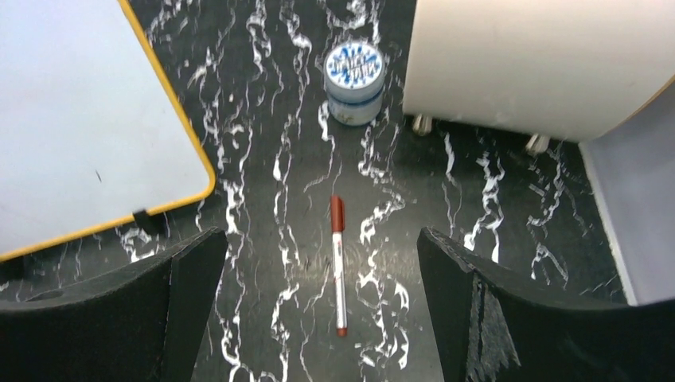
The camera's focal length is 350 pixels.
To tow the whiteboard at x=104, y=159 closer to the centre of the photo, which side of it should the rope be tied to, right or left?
right
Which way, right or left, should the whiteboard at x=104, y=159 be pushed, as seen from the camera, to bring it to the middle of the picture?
right
